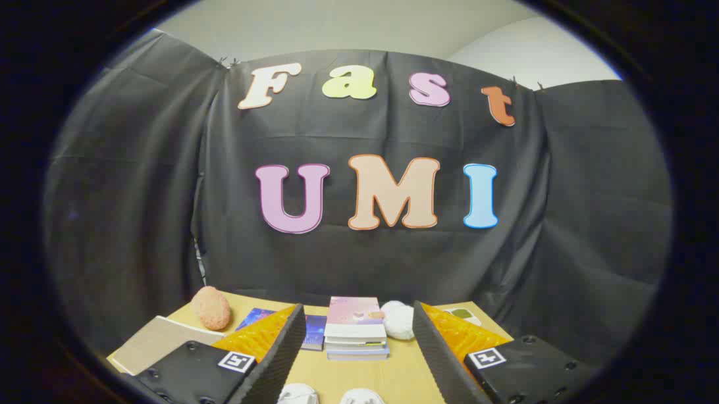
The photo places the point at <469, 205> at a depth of 83.5cm.
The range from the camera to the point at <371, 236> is 82.8cm.
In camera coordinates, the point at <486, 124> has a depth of 83.3cm.
